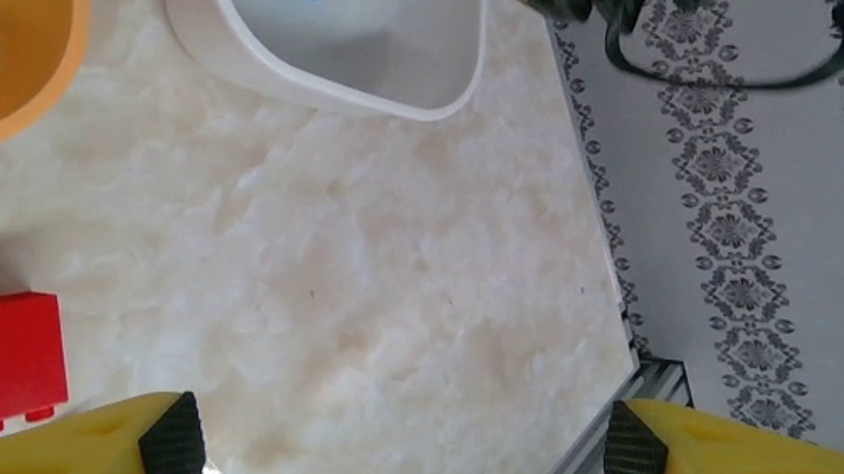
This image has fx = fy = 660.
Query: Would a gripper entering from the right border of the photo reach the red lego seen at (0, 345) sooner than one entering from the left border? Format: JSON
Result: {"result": "no"}
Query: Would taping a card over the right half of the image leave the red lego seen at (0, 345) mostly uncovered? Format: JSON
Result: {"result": "yes"}
